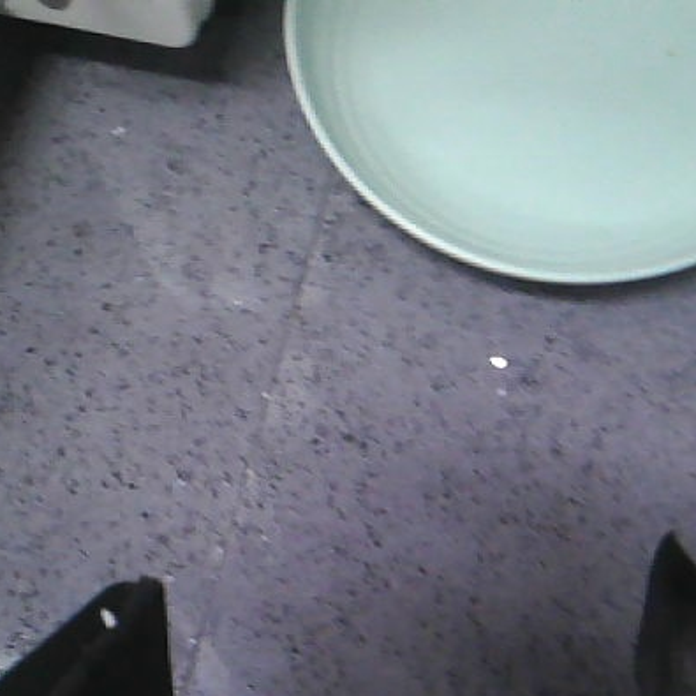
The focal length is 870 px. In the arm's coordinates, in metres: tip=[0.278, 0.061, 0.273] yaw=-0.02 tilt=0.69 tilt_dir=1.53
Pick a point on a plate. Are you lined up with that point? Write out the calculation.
Plate: pixel (577, 141)
Where the gripper would land, going straight down: (394, 673)
Error right in the image ≈ 0.070 m
Error up in the image ≈ 0.182 m
Image right, in the arm's axes = (cos(yaw), sin(yaw)) = (cos(-0.02), sin(-0.02)) = (1.000, -0.020)
Image up, in the arm's axes = (-sin(yaw), cos(yaw)) = (0.020, 1.000)
Move = error right × image right + error up × image up = 0.070 × (1.000, -0.020) + 0.182 × (0.020, 1.000) = (0.074, 0.181) m
Goal = tip + move = (0.278, 0.061) + (0.074, 0.181) = (0.352, 0.242) m
Distance to move = √(0.074² + 0.181²) = 0.196 m
Lined up (within 0.02 m)? 0.196 ≥ 0.02, so no
